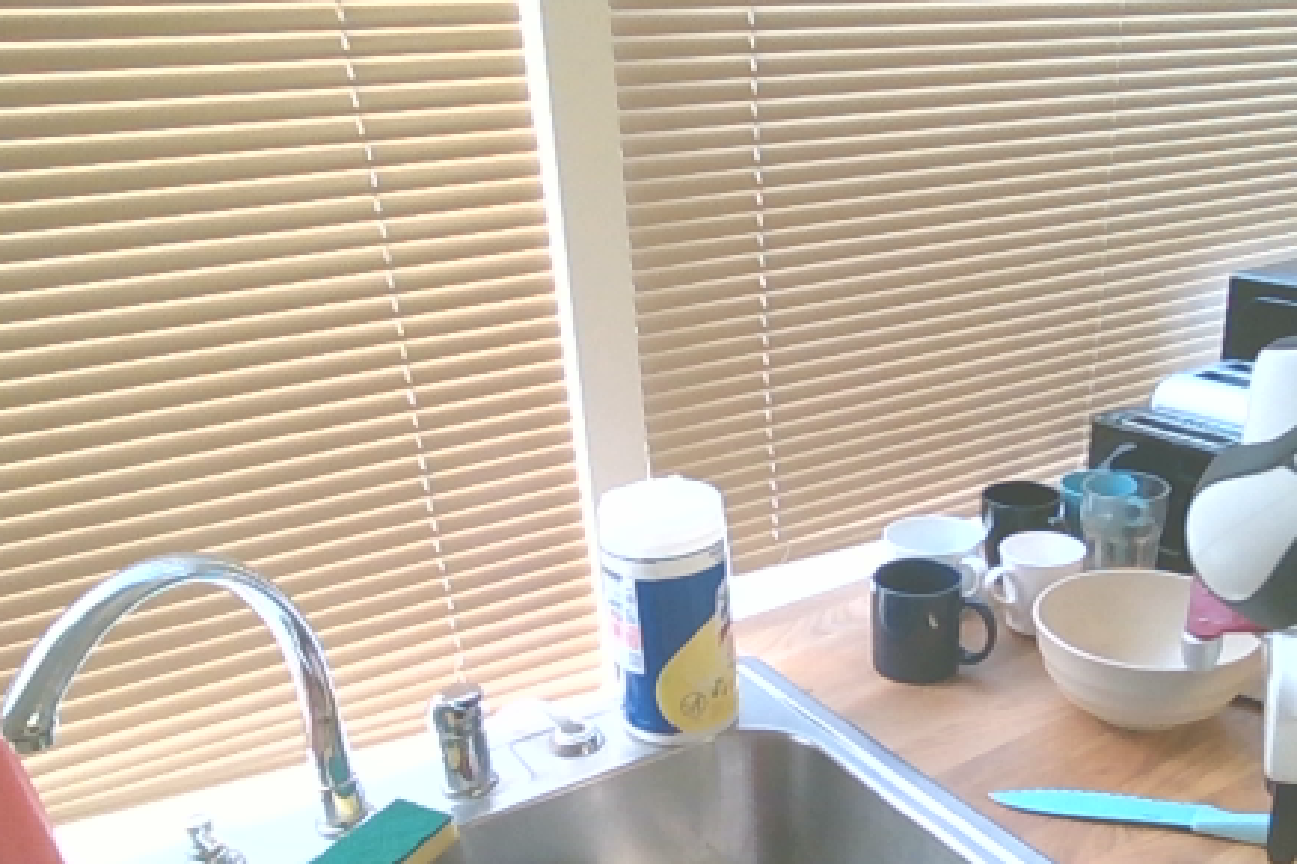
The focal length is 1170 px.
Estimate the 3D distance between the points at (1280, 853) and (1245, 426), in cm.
29.0
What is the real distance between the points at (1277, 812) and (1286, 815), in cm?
0.6
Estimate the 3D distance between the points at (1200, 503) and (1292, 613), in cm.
7.2
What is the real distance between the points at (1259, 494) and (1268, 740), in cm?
19.2
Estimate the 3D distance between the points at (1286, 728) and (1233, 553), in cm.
15.5
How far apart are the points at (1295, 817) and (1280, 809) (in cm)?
1.1
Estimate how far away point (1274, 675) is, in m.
0.691
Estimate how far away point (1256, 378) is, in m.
0.695
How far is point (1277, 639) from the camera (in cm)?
71.6
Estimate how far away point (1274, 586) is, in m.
0.587
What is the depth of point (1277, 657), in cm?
69.8
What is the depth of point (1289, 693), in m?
0.686
